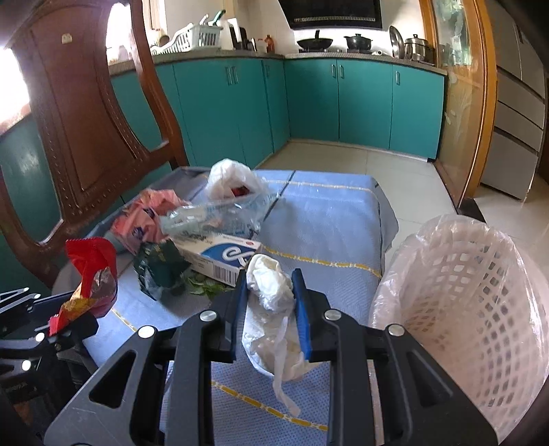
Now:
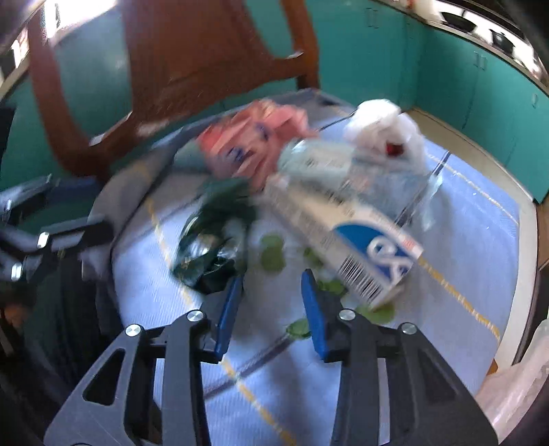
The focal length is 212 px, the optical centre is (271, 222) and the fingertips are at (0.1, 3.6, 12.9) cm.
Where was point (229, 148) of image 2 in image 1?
[132, 229]
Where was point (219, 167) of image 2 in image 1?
[131, 244]
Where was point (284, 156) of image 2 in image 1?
[163, 223]
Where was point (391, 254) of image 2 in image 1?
[238, 252]
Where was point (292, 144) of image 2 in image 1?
[169, 214]
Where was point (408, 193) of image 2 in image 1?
[252, 214]
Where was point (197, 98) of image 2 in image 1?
[104, 198]
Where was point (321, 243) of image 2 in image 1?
[199, 265]
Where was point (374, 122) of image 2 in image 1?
[219, 179]
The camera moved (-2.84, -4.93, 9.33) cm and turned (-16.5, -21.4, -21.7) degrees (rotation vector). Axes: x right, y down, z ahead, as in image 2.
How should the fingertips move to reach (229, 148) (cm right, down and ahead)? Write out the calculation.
Match in image 1: (132, 229)
Lens distortion: too large to triangulate
Depth ≈ 17.5 cm
Right of the camera ≈ -3.7 cm
Down from the camera ≈ -6.5 cm
From the fingertips = (right, down, depth) - fingertips = (-3.7, -6.5, 17.5) - (0.1, 3.6, 12.9) = (-3.8, -10.1, 4.6) cm
Between the fingers? no
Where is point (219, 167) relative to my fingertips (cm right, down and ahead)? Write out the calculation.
Match in image 1: (131, 244)
Lens distortion: too large to triangulate
Depth ≈ 19.0 cm
Right of the camera ≈ -4.9 cm
Down from the camera ≈ -5.2 cm
From the fingertips = (right, down, depth) - fingertips = (-4.9, -5.2, 19.0) - (0.1, 3.6, 12.9) = (-5.0, -8.8, 6.1) cm
Between the fingers? no
